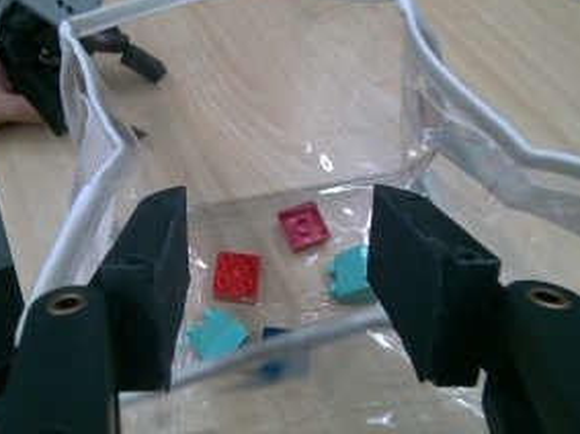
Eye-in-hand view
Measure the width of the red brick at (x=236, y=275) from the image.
1.2 in
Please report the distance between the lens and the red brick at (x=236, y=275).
12.5 in
